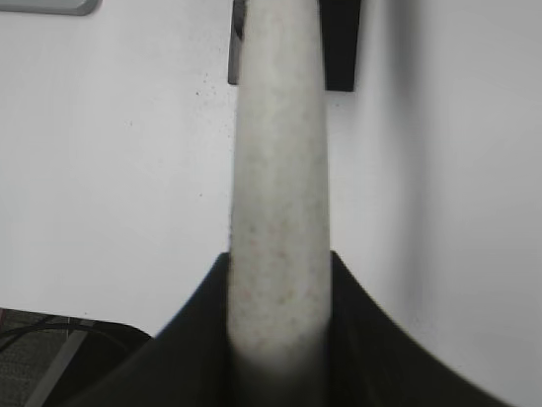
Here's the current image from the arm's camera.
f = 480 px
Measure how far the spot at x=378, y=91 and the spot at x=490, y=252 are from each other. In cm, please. 11.6
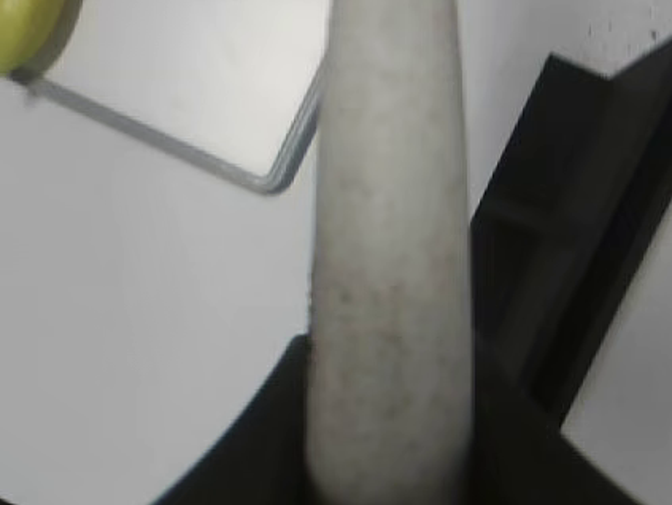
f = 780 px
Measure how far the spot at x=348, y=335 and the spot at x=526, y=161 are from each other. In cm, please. 28.7
